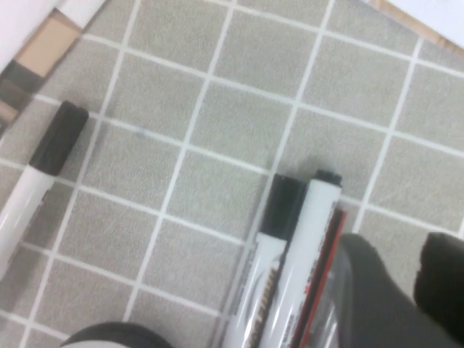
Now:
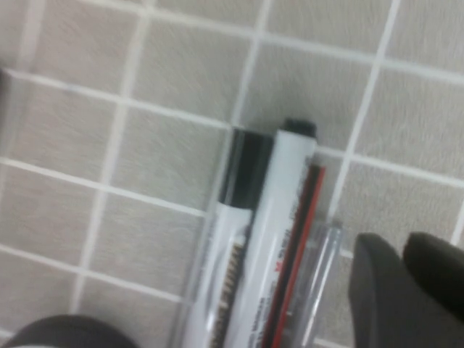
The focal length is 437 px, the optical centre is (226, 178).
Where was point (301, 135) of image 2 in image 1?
[330, 184]
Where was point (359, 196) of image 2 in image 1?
[371, 236]
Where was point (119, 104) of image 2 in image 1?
[180, 148]
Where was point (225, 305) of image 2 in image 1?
[260, 319]
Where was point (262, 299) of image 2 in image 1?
[292, 316]
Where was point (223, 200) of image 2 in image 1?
[264, 230]
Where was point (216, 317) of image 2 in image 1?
[252, 329]
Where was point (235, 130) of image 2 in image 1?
[278, 176]
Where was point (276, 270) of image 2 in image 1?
[304, 292]
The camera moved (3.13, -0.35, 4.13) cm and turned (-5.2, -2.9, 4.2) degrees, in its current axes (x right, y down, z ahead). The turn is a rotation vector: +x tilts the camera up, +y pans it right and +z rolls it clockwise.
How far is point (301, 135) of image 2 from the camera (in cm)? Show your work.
Same point in image 1: (330, 184)
Lens distortion: small
With the camera's turn undone = (330, 184) rotated by (5.2, 2.9, -4.2) degrees = (353, 136)
Shift in x = 353 - 301 = 52 px
Pixels from centre = 353 - 226 = 127 px
Depth = (focal length × move right - pixels from centre × move ahead) / shift = (437 × 3.13 - 127 × 4.13) / 52 = (1367.81 - 524.51) / 52 = 843.3 / 52 = 16.2 cm
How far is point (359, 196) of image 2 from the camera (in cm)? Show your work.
Same point in image 1: (371, 236)
Lens distortion: small
With the camera's turn undone = (371, 236) rotated by (5.2, 2.9, -4.2) degrees = (397, 185)
Shift in x = 397 - 359 = 38 px
Pixels from centre = 397 - 226 = 171 px
Depth = (focal length × move right - pixels from centre × move ahead) / shift = (437 × 3.13 - 171 × 4.13) / 38 = (1367.81 - 706.23) / 38 = 661.58 / 38 = 17.4 cm
